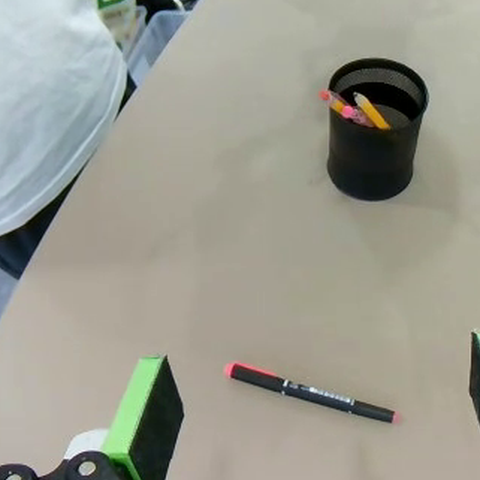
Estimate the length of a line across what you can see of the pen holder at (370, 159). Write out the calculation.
Real size ≈ 12.6 cm
Edge pixels: (376, 199), (378, 59)
Size in pixels = √((378 − 376)² + (199 − 59)²) = 140 px
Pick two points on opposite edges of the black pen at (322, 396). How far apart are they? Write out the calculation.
Real size ≈ 13.8 cm
Edge pixels: (227, 368), (398, 420)
Size in pixels = √((398 − 227)² + (420 − 368)²) = 179 px
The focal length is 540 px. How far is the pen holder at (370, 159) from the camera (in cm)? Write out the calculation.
Depth = focal length × real size / size in pixels = 540 × 12.6 / 140 = 48.6 cm
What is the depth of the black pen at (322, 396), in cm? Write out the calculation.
Depth = focal length × real size / size in pixels = 540 × 13.8 / 179 = 41.6 cm
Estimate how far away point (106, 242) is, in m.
0.480
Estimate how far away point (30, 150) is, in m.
0.600
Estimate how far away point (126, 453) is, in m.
0.103
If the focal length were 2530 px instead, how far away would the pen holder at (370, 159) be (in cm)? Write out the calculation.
Depth = focal length × real size / size in pixels = 2530 × 12.6 / 140 = 227.7 cm
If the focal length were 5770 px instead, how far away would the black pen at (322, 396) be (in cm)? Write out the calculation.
Depth = focal length × real size / size in pixels = 5770 × 13.8 / 179 = 444.8 cm
